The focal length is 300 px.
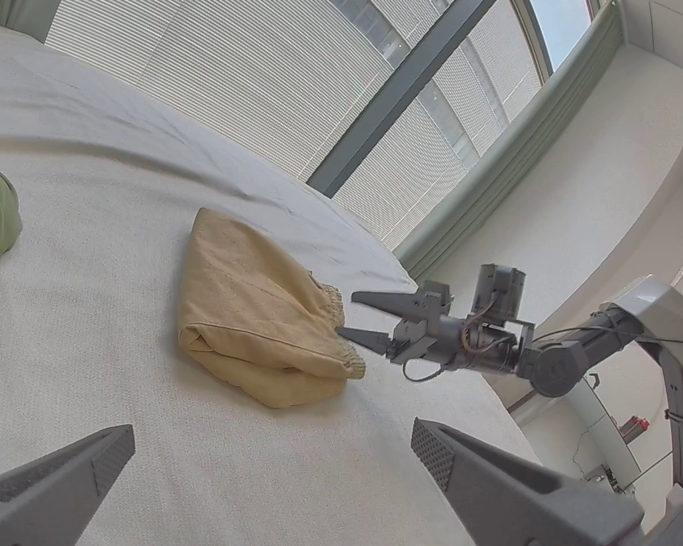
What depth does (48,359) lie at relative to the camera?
0.455 feet

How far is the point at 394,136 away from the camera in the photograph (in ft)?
4.790

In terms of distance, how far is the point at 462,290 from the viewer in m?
2.035

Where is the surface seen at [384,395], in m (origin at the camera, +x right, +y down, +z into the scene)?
(0.071, 0.186, 0.447)

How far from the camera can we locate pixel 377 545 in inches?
9.22

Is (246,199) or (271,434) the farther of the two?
(246,199)

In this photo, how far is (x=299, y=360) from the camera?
28.3 centimetres

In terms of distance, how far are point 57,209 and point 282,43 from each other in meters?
1.156

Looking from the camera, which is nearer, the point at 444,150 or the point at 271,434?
the point at 271,434

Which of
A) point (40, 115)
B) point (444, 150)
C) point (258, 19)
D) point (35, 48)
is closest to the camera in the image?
point (40, 115)

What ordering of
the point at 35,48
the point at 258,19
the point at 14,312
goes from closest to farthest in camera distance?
1. the point at 14,312
2. the point at 35,48
3. the point at 258,19

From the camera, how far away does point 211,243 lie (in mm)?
329

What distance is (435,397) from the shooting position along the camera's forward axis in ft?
1.887

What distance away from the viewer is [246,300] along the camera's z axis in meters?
0.279

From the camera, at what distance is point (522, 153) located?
5.867 feet

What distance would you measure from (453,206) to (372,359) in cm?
156.0

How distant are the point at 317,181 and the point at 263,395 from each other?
4.454 ft

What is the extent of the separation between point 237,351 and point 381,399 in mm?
267

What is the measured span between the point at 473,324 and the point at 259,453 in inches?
10.65

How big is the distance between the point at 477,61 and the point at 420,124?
47.8 cm

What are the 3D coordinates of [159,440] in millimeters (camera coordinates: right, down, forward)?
(-125, 122, 169)

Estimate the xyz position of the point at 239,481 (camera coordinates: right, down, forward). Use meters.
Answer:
(-0.072, 0.163, 0.193)

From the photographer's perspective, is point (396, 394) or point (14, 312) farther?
point (396, 394)
